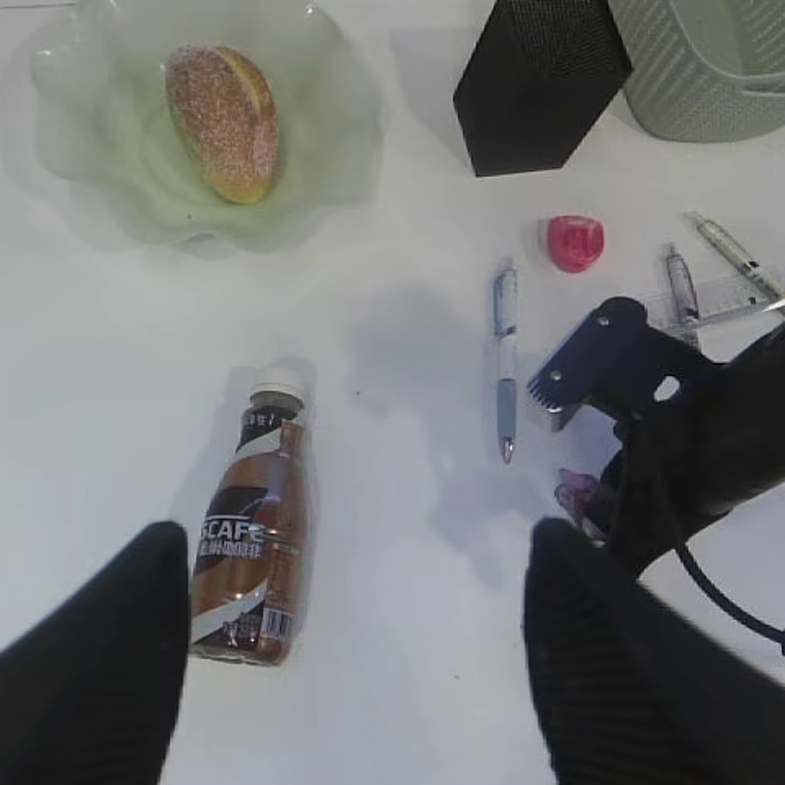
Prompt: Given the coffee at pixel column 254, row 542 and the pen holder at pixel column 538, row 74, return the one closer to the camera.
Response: the coffee

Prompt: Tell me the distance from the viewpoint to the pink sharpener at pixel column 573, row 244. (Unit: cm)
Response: 56.9 cm

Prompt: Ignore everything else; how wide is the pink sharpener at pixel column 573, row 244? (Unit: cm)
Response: 3.8 cm

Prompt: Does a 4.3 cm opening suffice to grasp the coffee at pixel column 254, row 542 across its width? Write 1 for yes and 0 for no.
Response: 0

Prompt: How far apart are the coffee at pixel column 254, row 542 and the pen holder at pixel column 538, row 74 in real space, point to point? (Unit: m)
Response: 0.326 m

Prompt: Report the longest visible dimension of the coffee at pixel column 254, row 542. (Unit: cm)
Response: 16.8 cm

